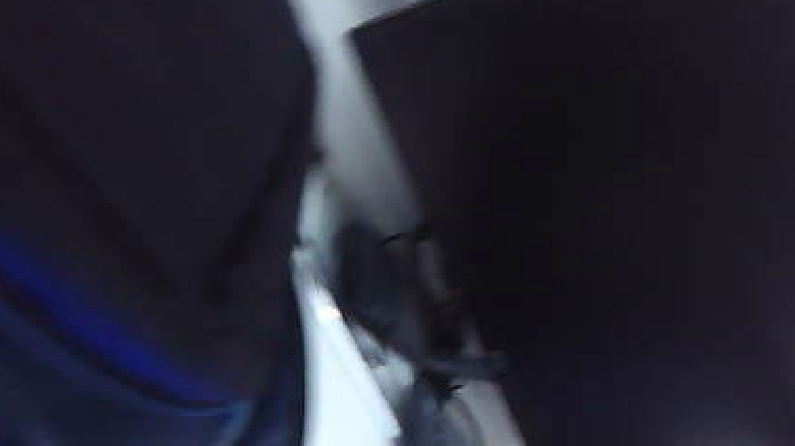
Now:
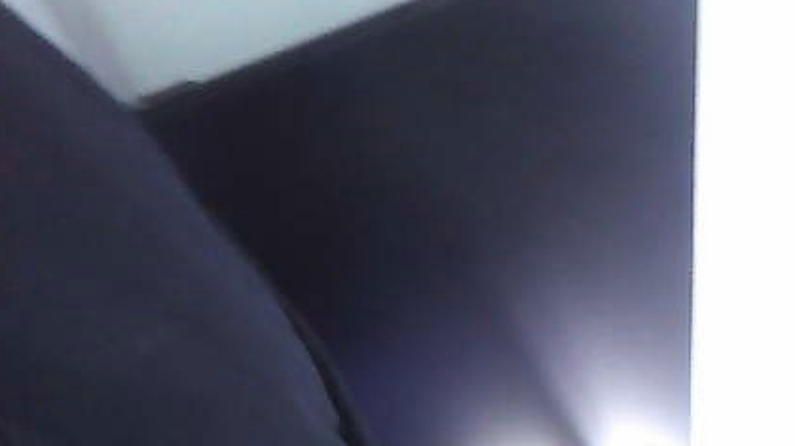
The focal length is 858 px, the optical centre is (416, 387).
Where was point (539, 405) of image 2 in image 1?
[776, 404]
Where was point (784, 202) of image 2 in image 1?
out of view
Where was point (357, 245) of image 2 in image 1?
[615, 201]
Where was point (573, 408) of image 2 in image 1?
out of view
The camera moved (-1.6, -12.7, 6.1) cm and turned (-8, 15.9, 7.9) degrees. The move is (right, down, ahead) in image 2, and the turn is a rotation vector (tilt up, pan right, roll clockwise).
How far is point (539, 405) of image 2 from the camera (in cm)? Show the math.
In image 1: (776, 404)
Lens distortion: small
Without the rotation = (776, 404) rotated by (8, -15.9, -7.9) degrees = (513, 255)
Parallax in y = 255 - 405 = -150 px
Pixels from centre = 255 - 387 = -132 px
Depth = (focal length * move down - pixels from centre * move ahead) / parallax = (858 * (-12.7) - (-132) * 6.1) / (-150) = (-10896.6 - (-805.2)) / (-150) = -10091.4 / (-150) = 67.3 cm
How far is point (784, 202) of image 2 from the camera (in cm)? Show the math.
In image 1: out of view, so can't triangulate
Estimated depth ≈ 78.8 cm
